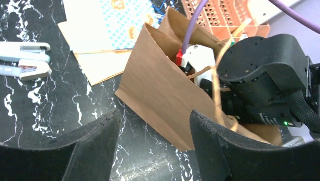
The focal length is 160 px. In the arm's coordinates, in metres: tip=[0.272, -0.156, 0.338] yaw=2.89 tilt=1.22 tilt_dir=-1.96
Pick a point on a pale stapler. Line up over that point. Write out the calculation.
Pale stapler: at (26, 62)
Going straight down, the gripper lands at: (112, 133)
Error right in the image ≈ -0.223 m
Error up in the image ≈ 0.160 m
Image right, in the arm's axes = (cos(yaw), sin(yaw)) = (cos(2.89), sin(2.89)) = (-0.969, 0.249)
Image up, in the arm's axes = (-sin(yaw), cos(yaw)) = (-0.249, -0.969)
Move = error right · image right + error up · image up = -0.223 · (-0.969, 0.249) + 0.160 · (-0.249, -0.969) = (0.176, -0.211) m
New position = tip + move = (0.272, -0.156) + (0.176, -0.211) = (0.448, -0.367) m
Distance to move = √(0.176² + (-0.211)²) = 0.275 m
Lined up to begin with (within 0.02 m)? 0.275 ≥ 0.02, so no
